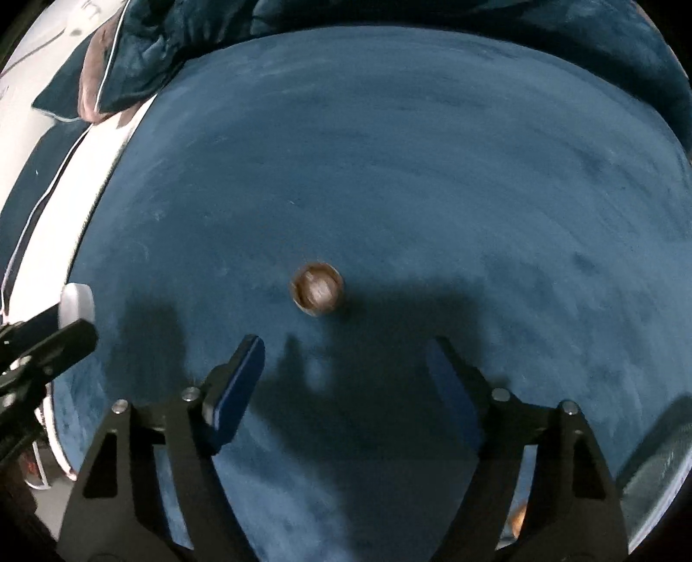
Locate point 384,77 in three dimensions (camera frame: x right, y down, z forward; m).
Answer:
(0.042, -0.194, 0.205)

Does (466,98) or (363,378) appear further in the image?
(466,98)

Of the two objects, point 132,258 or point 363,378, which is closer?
point 363,378

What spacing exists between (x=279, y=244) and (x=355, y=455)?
137 mm

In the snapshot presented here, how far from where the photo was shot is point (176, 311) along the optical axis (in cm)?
17.1

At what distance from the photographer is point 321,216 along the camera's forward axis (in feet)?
0.557

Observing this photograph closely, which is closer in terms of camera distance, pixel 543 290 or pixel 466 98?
pixel 543 290

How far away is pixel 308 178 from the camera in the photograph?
7.15 inches

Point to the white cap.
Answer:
(76, 304)

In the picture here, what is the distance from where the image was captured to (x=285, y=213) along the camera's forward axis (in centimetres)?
17.6

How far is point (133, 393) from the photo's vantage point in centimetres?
15.8

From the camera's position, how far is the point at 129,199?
234mm

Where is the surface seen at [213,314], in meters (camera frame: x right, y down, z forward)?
(-0.087, 0.026, 0.164)

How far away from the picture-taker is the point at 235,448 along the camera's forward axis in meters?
0.133

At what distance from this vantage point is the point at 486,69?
0.190 metres

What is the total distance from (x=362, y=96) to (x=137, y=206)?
0.861 ft

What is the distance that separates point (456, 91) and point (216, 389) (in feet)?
0.906

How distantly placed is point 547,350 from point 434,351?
3.23 inches
